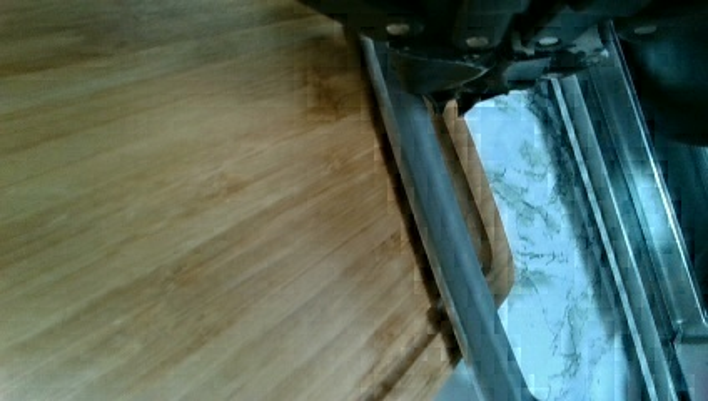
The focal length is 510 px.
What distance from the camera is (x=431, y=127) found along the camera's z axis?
0.603 ft

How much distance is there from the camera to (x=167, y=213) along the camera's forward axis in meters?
0.127

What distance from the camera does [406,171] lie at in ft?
0.597

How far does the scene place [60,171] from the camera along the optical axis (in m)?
0.113

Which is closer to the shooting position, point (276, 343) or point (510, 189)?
point (276, 343)

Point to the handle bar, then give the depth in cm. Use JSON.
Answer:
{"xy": [434, 208], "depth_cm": 17.9}

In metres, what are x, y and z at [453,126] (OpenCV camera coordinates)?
(0.040, -0.030, 0.223)

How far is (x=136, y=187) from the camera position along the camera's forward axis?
12.3cm

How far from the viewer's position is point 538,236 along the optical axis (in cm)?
29.2

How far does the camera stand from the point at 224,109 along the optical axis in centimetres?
14.5

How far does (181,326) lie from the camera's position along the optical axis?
0.123 meters

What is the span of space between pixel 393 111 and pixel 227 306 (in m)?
0.089

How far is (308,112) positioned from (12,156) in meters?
0.083

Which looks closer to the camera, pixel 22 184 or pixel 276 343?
pixel 22 184

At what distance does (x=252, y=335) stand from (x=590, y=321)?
24.4 centimetres

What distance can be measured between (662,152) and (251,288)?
319 millimetres

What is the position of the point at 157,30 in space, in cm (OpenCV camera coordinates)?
(-5.4, -4.3, 13.6)

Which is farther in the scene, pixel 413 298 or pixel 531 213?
pixel 531 213
